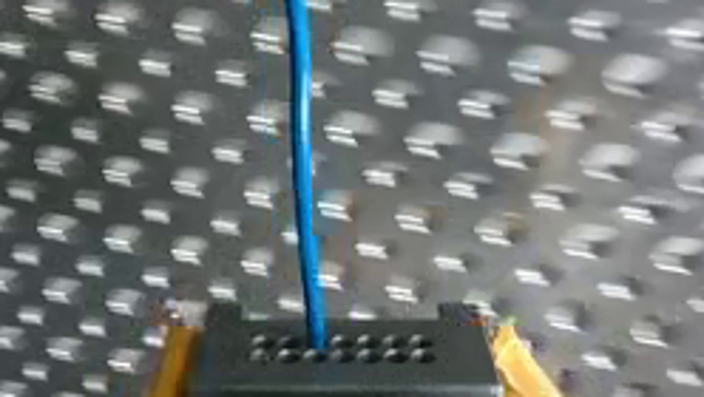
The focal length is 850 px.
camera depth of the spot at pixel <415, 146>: 203 mm
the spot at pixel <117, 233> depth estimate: 232 mm
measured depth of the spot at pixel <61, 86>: 219 mm
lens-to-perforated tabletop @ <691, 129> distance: 188 mm
